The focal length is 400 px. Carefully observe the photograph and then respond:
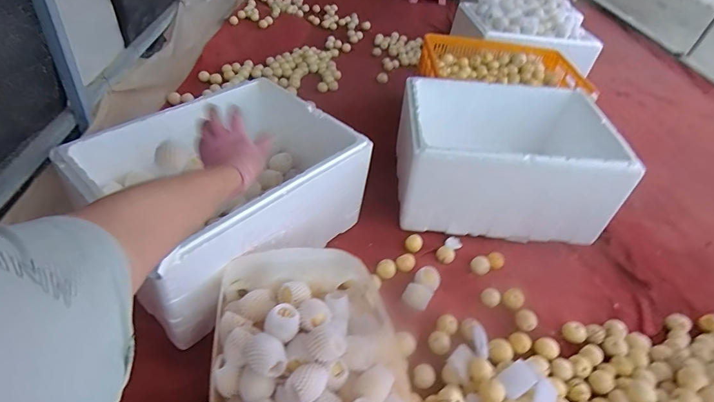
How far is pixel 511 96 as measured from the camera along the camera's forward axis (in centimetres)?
136.2

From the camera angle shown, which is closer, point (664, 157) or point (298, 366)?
point (298, 366)

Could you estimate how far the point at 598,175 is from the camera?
1.038 meters

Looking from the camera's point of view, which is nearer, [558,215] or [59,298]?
[59,298]

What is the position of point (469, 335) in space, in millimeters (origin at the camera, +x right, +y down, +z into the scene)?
(264, 316, 944)

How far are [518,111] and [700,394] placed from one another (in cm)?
88.6

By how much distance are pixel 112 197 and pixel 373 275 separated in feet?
2.571

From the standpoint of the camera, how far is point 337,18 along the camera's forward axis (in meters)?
2.686

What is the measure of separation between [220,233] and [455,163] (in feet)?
2.076

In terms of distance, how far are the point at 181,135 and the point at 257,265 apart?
42.8 cm

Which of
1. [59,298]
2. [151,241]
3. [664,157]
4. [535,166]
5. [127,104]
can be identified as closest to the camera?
[59,298]

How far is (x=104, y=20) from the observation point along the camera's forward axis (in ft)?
3.837

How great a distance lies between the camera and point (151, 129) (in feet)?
3.142

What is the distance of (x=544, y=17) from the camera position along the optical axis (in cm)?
198.4

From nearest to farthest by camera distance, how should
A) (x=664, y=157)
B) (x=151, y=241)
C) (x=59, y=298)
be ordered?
(x=59, y=298), (x=151, y=241), (x=664, y=157)

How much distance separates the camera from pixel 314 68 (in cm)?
202.5

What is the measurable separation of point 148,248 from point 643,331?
1.209 meters

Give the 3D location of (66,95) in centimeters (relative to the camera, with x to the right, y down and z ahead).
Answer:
(-72.4, -26.4, 96.8)

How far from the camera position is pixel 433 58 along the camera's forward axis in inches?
64.18

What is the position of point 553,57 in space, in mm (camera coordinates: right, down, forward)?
(858, -627, 1756)

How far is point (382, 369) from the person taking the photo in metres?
0.733

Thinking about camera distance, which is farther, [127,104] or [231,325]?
[127,104]

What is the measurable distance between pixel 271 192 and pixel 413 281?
45.4cm
